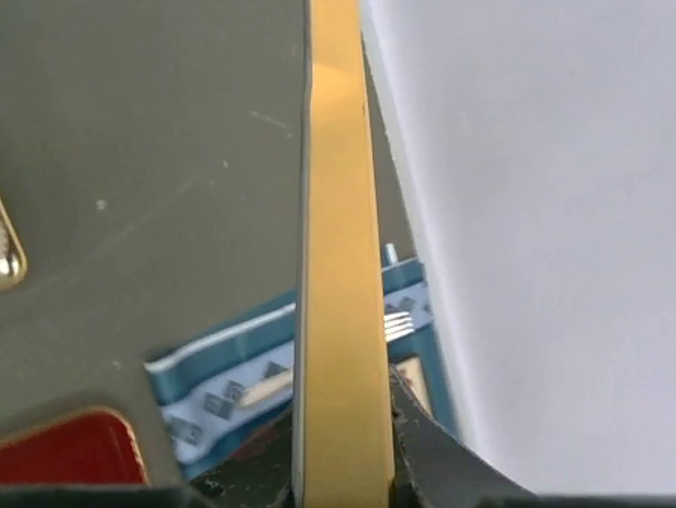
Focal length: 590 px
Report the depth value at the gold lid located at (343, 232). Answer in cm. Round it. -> About 10 cm.
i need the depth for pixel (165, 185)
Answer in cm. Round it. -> About 46 cm.
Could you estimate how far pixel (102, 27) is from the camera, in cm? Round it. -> About 44 cm.
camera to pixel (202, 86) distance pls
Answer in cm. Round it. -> About 49 cm.
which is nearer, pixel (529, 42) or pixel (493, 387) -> Pixel (529, 42).
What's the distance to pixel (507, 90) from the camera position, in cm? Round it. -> About 53 cm.
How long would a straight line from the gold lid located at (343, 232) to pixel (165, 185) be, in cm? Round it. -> About 39 cm.
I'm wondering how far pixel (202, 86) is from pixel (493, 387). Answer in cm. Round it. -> About 43 cm.
